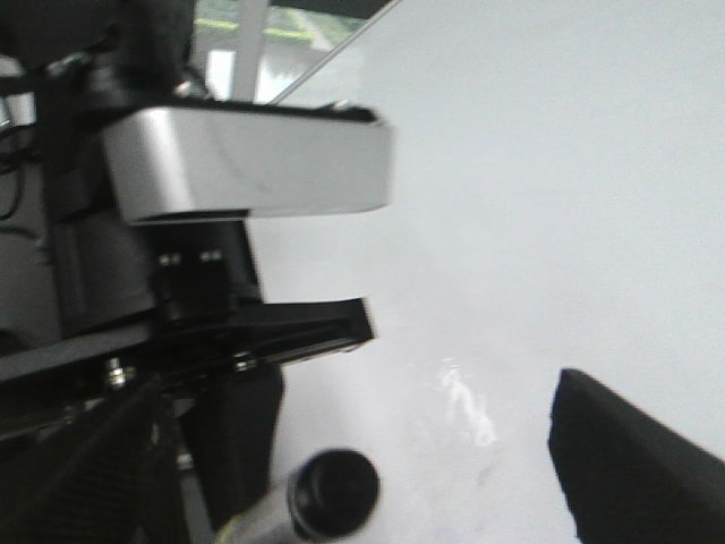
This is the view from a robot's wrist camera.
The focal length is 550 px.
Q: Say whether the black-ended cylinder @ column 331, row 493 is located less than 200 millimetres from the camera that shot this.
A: yep
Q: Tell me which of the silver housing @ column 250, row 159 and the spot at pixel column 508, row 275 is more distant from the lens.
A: spot at pixel column 508, row 275
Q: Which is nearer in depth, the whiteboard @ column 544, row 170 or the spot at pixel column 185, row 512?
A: spot at pixel column 185, row 512
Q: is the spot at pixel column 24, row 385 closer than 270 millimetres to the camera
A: yep
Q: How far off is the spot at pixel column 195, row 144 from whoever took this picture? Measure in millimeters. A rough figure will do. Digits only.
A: 118
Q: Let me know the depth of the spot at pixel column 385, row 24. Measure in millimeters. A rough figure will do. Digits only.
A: 749
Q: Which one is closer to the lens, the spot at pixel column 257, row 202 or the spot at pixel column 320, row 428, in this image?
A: spot at pixel column 257, row 202
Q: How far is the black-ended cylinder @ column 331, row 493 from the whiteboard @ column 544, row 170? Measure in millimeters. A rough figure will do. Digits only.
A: 376
